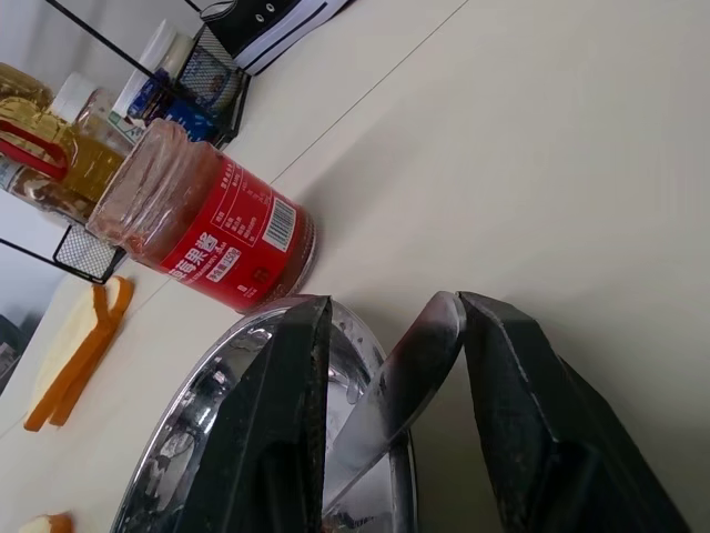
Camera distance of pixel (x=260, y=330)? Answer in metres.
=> 0.146 metres.
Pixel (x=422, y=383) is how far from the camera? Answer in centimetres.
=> 8.0 centimetres.
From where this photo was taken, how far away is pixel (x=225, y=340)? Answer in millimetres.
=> 154 millimetres.
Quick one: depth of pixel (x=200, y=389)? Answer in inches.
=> 6.4 inches.
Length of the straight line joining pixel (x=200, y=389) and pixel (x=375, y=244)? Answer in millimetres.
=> 85 millimetres.
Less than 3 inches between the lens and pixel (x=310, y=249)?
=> No.
